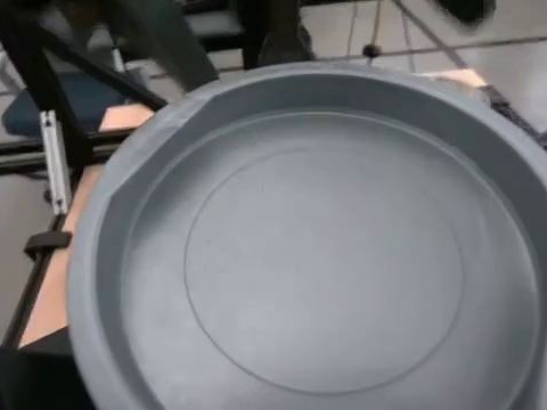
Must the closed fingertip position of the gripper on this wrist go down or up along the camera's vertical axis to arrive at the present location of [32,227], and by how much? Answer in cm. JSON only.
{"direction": "down", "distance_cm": 8.3}

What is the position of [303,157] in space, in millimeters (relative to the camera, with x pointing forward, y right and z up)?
(94, 8, 12)

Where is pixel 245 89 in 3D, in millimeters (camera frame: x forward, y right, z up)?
(89, -7, 28)

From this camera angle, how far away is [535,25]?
2861 mm

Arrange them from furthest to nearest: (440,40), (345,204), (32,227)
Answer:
1. (440,40)
2. (32,227)
3. (345,204)

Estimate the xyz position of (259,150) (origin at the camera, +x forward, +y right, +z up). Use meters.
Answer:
(0.094, -0.004, 0.014)

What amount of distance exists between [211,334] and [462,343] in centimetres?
4.9

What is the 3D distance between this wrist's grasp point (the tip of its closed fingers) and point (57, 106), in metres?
0.586

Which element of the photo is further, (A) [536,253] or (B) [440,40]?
(B) [440,40]

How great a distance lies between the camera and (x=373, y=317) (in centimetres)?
7.5

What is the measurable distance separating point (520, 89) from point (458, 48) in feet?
2.047

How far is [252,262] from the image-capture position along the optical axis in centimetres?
8.3

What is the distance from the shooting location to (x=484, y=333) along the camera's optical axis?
7.1 centimetres

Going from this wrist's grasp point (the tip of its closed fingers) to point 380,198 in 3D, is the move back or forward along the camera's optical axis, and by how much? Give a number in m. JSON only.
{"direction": "back", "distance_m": 0.020}

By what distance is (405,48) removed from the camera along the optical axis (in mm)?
2561

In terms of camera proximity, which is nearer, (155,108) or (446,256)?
(446,256)

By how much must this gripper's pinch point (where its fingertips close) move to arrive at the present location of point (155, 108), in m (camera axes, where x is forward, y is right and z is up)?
(0.457, -0.191, 0.167)

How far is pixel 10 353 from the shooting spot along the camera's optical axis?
1.47 inches

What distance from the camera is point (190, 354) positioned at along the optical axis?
7.1 centimetres

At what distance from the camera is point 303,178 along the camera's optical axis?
0.303 ft

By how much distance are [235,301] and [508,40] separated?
3.414 meters

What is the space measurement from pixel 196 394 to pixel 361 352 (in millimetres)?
32

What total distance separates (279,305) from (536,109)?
8.563ft

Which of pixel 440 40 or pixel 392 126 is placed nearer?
pixel 392 126

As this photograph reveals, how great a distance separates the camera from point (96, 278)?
0.220ft

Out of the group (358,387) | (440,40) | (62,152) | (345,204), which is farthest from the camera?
(440,40)
